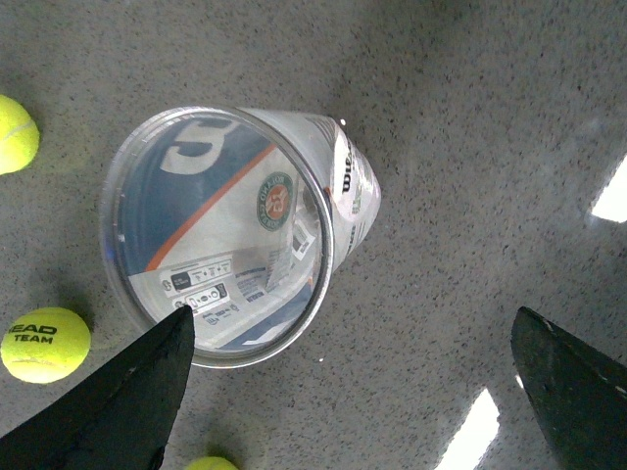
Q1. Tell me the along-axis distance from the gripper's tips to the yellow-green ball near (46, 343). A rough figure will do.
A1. about 16 centimeters

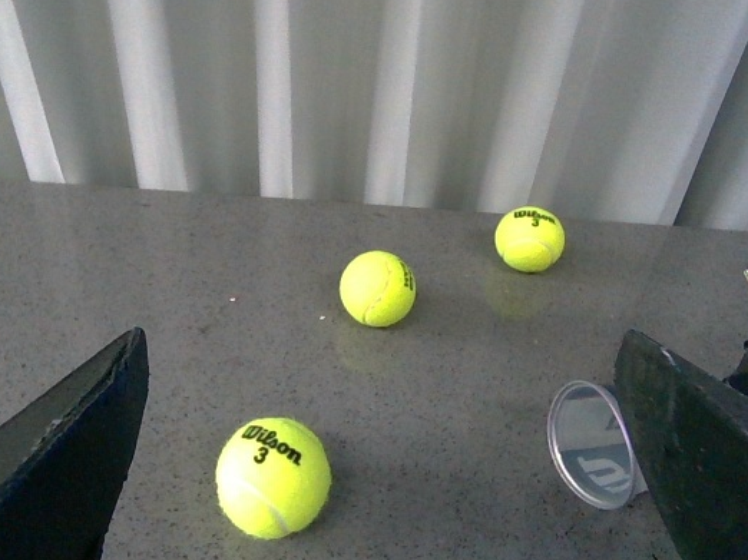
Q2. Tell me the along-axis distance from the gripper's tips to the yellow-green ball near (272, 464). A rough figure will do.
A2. about 13 centimeters

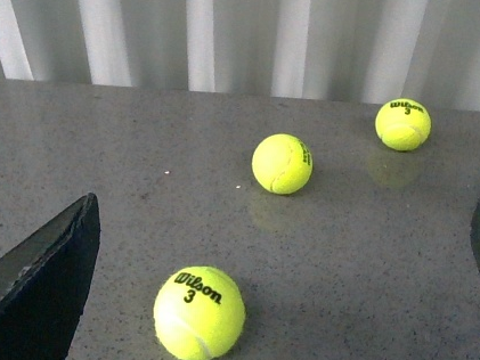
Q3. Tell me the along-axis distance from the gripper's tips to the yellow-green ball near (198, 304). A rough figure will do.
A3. about 13 centimeters

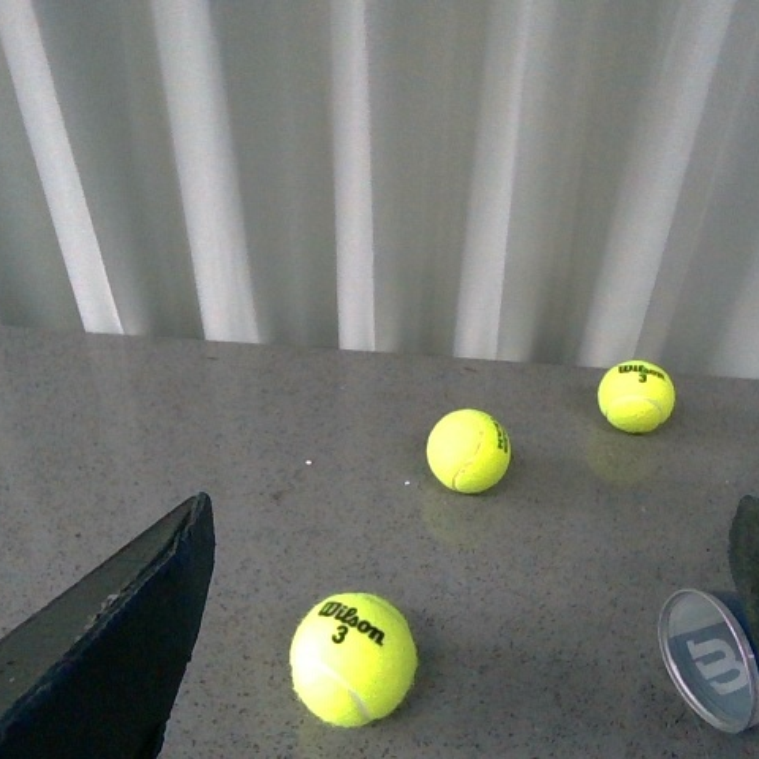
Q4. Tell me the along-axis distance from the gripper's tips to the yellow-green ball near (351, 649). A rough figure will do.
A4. about 13 centimeters

